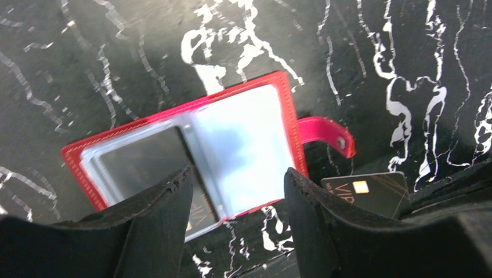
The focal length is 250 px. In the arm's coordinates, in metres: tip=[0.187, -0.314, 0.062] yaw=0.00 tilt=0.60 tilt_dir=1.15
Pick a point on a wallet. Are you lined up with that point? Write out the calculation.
Wallet: pixel (234, 133)
Going straight down, the gripper lands at: (225, 151)
Error right in the image ≈ 0.007 m
Error up in the image ≈ 0.012 m
Image right, in the arm's axes = (cos(yaw), sin(yaw)) = (cos(0.00), sin(0.00)) = (1.000, 0.000)
Image up, in the arm's axes = (-sin(yaw), cos(yaw)) = (0.000, 1.000)
Move = error right × image right + error up × image up = 0.007 × (1.000, 0.000) + 0.012 × (0.000, 1.000) = (0.007, 0.012) m
New position = tip + move = (0.187, -0.314) + (0.007, 0.012) = (0.194, -0.302) m
Distance to move = √(0.007² + 0.012²) = 0.014 m
Lined up (within 0.02 m)? 0.014 < 0.02, so yes
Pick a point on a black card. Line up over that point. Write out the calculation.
Black card: pixel (145, 160)
Going straight down, the gripper lands at: (225, 151)
Error right in the image ≈ -0.054 m
Error up in the image ≈ 0.000 m
Image right, in the arm's axes = (cos(yaw), sin(yaw)) = (cos(0.00), sin(0.00)) = (1.000, 0.000)
Image up, in the arm's axes = (-sin(yaw), cos(yaw)) = (0.000, 1.000)
Move = error right × image right + error up × image up = -0.054 × (1.000, 0.000) + 0.000 × (0.000, 1.000) = (-0.054, 0.000) m
New position = tip + move = (0.187, -0.314) + (-0.054, 0.000) = (0.133, -0.314) m
Distance to move = √((-0.054)² + 0.000²) = 0.054 m
Lined up to begin with (within 0.02 m)? 0.054 ≥ 0.02, so no
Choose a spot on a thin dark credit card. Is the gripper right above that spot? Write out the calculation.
Thin dark credit card: pixel (376, 191)
Going straight down, the gripper lands at: (225, 151)
Error right in the image ≈ 0.097 m
Error up in the image ≈ -0.024 m
Image right, in the arm's axes = (cos(yaw), sin(yaw)) = (cos(0.00), sin(0.00)) = (1.000, 0.000)
Image up, in the arm's axes = (-sin(yaw), cos(yaw)) = (0.000, 1.000)
Move = error right × image right + error up × image up = 0.097 × (1.000, 0.000) + (-0.024) × (0.000, 1.000) = (0.097, -0.024) m
New position = tip + move = (0.187, -0.314) + (0.097, -0.024) = (0.284, -0.338) m
Distance to move = √(0.097² + (-0.024)²) = 0.100 m
Lined up (within 0.02 m)? 0.100 ≥ 0.02, so no
